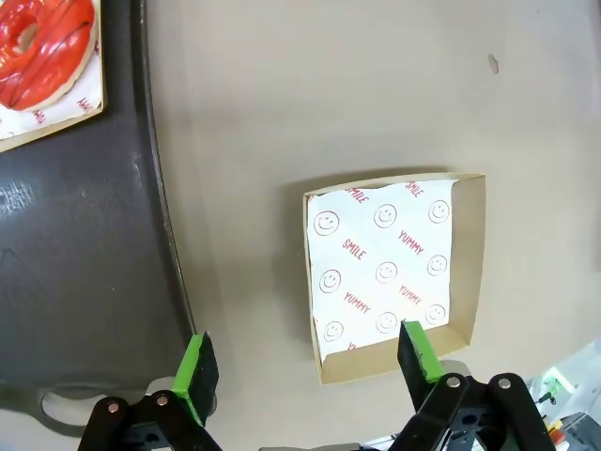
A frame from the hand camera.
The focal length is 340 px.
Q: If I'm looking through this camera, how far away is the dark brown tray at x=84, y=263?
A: Roughly 20.9 centimetres from the viewpoint.
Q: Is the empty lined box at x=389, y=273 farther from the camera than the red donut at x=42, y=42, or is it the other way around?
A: The more distant is the empty lined box.
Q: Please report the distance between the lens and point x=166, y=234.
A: Depth: 21.5 centimetres.
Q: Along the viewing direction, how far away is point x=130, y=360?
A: Looks like 23.5 centimetres.
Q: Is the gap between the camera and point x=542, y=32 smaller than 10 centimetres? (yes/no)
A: no
